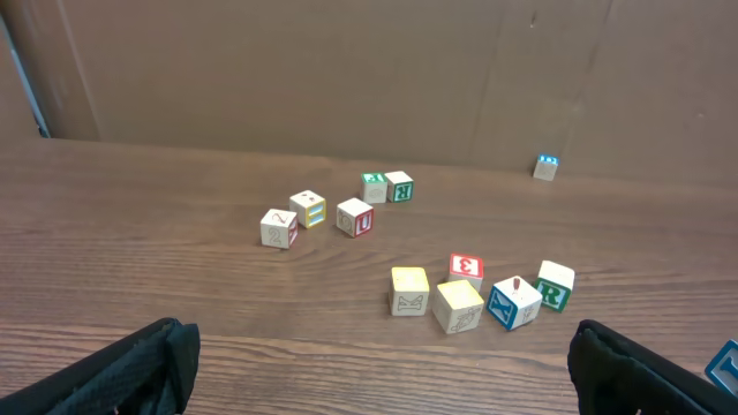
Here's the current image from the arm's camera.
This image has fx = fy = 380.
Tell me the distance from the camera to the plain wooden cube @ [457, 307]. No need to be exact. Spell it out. thirty centimetres
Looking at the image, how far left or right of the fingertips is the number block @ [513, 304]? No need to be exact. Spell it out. twelve centimetres right
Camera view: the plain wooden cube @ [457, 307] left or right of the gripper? right
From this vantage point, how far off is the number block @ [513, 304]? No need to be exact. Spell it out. thirty-one centimetres
